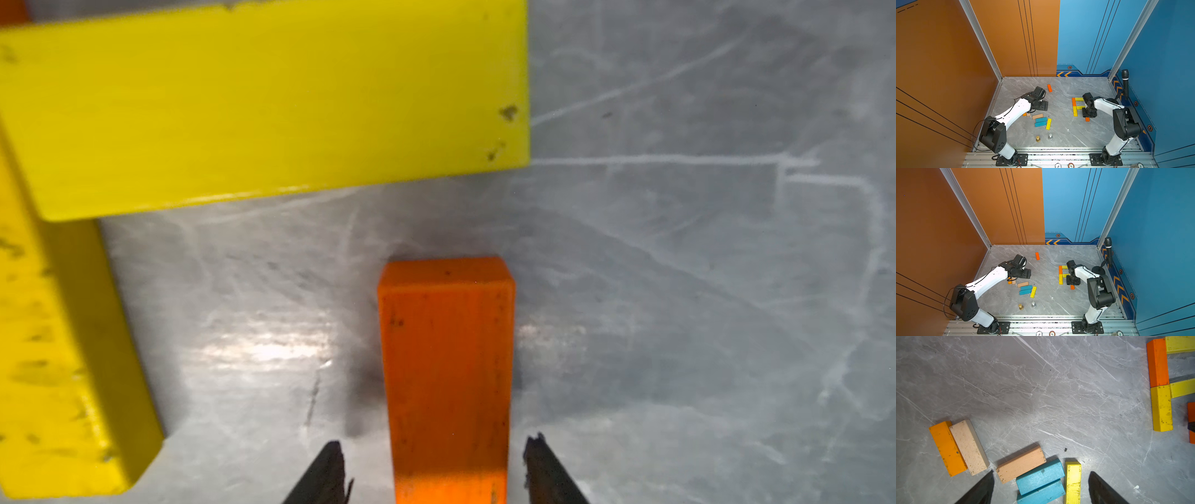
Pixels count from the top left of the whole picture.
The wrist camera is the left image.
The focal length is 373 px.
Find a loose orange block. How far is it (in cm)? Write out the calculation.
Pixel: (446, 374)
Opposite edges: (389, 423), (509, 423)
Size in the image = 509 - 389 = 120 px
True size: about 2.8 cm
Distance = focal length * true size / size in the image = 373 * 2.8 / 120 = 8.7 cm
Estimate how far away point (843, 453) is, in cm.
11.4
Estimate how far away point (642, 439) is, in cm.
10.9
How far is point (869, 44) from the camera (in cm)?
7.8
